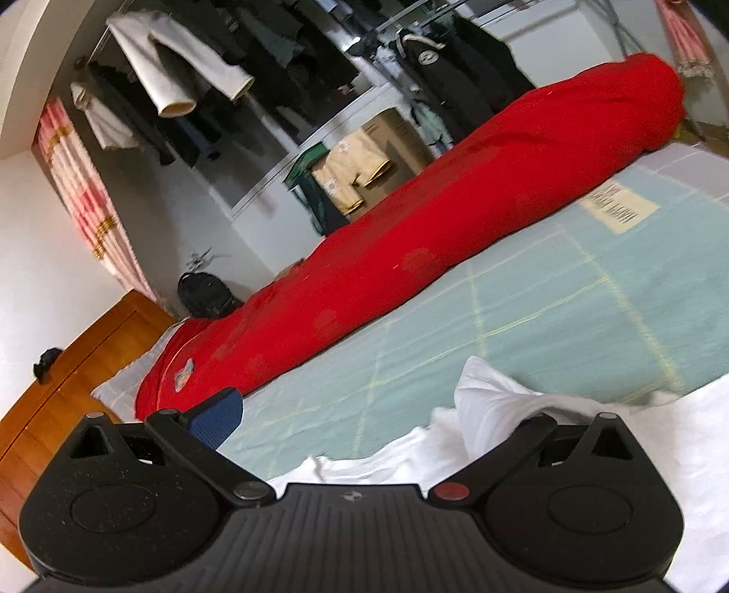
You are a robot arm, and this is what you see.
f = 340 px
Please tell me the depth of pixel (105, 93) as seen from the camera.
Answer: Depth: 113.7 centimetres.
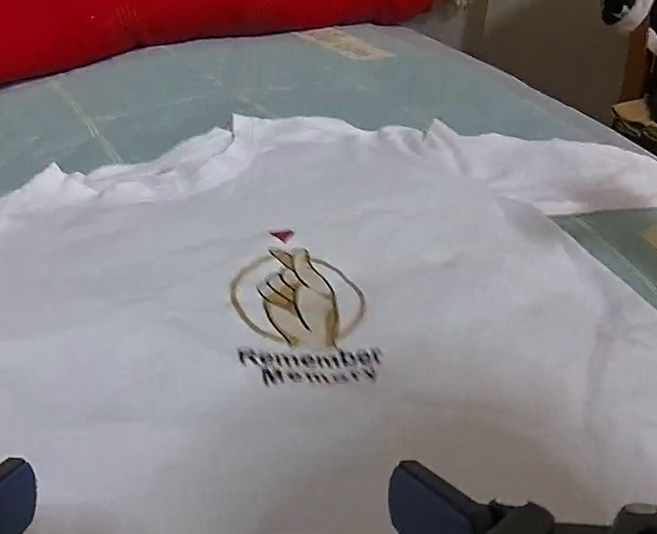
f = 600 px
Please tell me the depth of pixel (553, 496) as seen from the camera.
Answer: Depth: 25.9 centimetres.
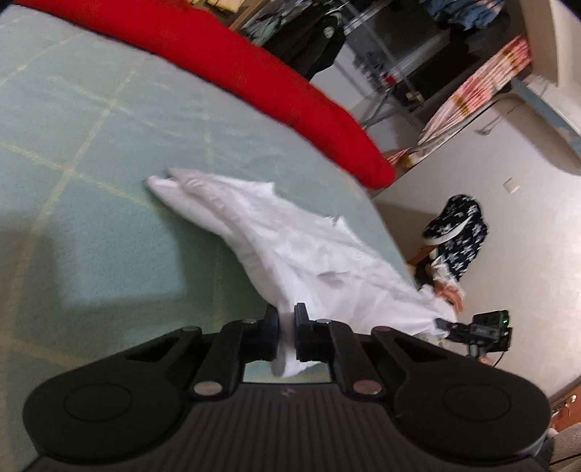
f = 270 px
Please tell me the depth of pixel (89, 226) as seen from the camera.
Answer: Depth: 15.4 centimetres.
